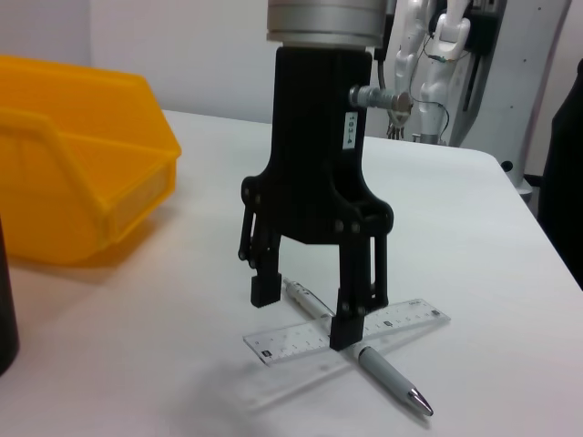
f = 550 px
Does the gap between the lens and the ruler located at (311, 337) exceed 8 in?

yes

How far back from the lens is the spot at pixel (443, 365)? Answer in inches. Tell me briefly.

That's 14.2 in.

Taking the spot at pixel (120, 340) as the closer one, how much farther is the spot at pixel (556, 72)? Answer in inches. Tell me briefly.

by 67.7 in

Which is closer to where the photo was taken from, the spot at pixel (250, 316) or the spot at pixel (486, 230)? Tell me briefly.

It looks like the spot at pixel (250, 316) is nearer.

